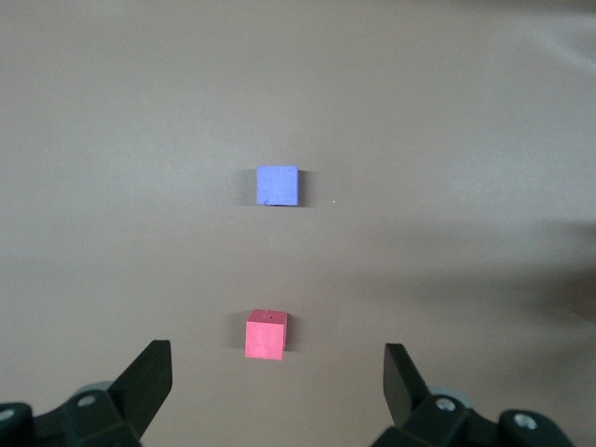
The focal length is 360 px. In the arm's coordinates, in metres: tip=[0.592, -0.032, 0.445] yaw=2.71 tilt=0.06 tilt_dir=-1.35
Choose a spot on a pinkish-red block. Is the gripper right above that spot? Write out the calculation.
Pinkish-red block: pixel (266, 334)
Spot straight below the gripper: (304, 253)
Offset right in the image ~ -0.059 m
Offset up in the image ~ -0.122 m
Image right, in the arm's axes = (cos(yaw), sin(yaw)) = (cos(2.71), sin(2.71)) = (-0.908, 0.418)
Image up, in the arm's axes = (-sin(yaw), cos(yaw)) = (-0.418, -0.908)
Move = offset right * image right + offset up * image up = -0.059 * (-0.908, 0.418) + (-0.122) * (-0.418, -0.908) = (0.105, 0.086) m
Goal = tip + move = (0.592, -0.032) + (0.105, 0.086) = (0.697, 0.054) m
Distance to move = sqrt(0.105**2 + 0.086**2) = 0.136 m
Lined up (within 0.02 m)? 0.136 >= 0.02, so no
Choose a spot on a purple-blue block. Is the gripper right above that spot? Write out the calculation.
Purple-blue block: pixel (277, 185)
Spot straight below the gripper: (304, 253)
Offset right in the image ~ -0.037 m
Offset up in the image ~ 0.109 m
Image right, in the arm's axes = (cos(yaw), sin(yaw)) = (cos(2.71), sin(2.71)) = (-0.908, 0.418)
Image up, in the arm's axes = (-sin(yaw), cos(yaw)) = (-0.418, -0.908)
Move = offset right * image right + offset up * image up = -0.037 * (-0.908, 0.418) + 0.109 * (-0.418, -0.908) = (-0.012, -0.114) m
Goal = tip + move = (0.592, -0.032) + (-0.012, -0.114) = (0.580, -0.146) m
Distance to move = sqrt((-0.012)**2 + (-0.114)**2) = 0.115 m
Lined up (within 0.02 m)? 0.115 >= 0.02, so no
